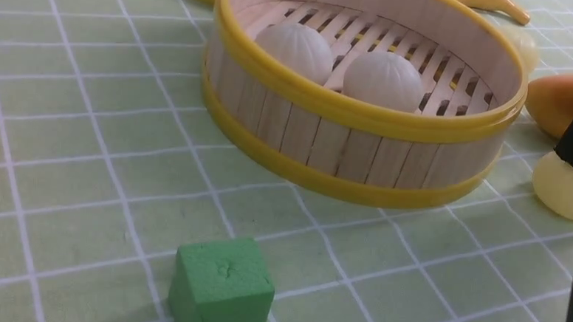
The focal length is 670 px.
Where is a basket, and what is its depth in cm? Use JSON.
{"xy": [376, 156], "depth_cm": 37.9}
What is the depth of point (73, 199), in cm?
33.7
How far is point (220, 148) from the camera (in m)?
0.403
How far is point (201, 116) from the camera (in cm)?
42.3
